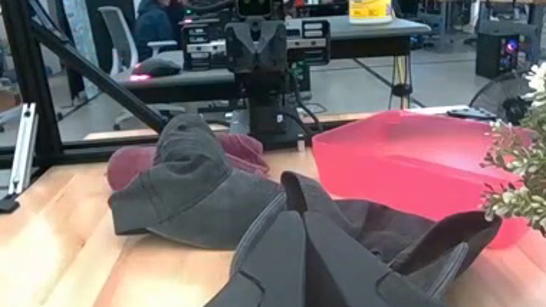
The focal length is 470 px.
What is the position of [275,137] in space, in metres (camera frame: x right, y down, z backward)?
(0.003, -0.027, -0.764)

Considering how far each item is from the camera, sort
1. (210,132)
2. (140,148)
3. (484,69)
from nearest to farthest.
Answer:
(210,132)
(140,148)
(484,69)

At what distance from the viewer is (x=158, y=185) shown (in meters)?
0.501

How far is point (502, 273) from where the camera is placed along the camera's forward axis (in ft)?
1.366

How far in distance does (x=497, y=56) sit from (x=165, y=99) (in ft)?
16.674

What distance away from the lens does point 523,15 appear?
5292 mm

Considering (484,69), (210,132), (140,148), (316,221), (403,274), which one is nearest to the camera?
(316,221)

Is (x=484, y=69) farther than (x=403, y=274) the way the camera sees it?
Yes

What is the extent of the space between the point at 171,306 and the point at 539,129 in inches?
12.16

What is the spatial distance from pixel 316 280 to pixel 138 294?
0.371 meters

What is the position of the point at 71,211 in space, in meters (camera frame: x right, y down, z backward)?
(-0.260, 0.075, -0.589)

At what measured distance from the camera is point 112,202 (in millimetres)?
503

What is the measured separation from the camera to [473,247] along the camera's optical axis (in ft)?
1.239

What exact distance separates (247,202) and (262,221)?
0.075m

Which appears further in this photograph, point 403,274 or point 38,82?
point 38,82

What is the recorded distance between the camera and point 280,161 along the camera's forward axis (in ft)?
2.346

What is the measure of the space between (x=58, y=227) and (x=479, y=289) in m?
0.461

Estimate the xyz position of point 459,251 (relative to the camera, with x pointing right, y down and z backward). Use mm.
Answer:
(144, 77, -367)

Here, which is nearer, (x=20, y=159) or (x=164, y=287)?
(x=164, y=287)

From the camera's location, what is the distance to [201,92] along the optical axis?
3.636 feet

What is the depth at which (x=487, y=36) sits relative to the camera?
538.8 cm

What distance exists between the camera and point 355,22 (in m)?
1.186

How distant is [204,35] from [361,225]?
0.308 metres
